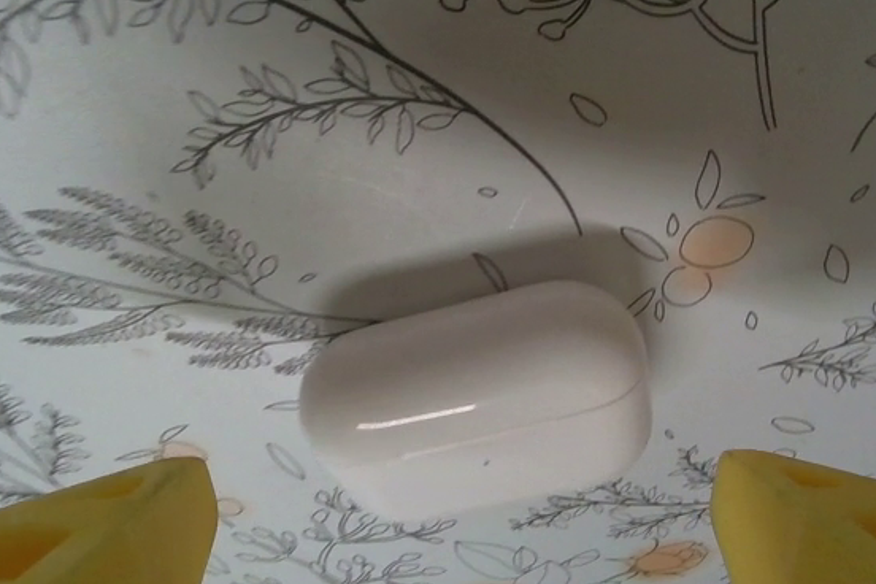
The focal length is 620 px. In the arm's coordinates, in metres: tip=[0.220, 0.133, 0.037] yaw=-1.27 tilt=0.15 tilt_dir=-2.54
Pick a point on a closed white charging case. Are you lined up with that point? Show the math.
Closed white charging case: at (476, 399)
Where the gripper would land: (461, 433)
Gap right in the image ≈ 0.002 m
Gap up in the image ≈ 0.007 m
Image right, in the arm's axes = (cos(yaw), sin(yaw)) = (cos(-1.27), sin(-1.27)) = (0.296, -0.955)
Image up, in the arm's axes = (-sin(yaw), cos(yaw)) = (0.955, 0.296)
Move = gap right × image right + gap up × image up = 0.002 × (0.296, -0.955) + 0.007 × (0.955, 0.296) = (0.007, 0.000) m
Goal = tip + move = (0.220, 0.133) + (0.007, 0.000) = (0.227, 0.133) m
Length of the move = √(0.007² + 0.000²) = 0.007 m
Lined up (within 0.02 m)? 0.007 < 0.02, so yes
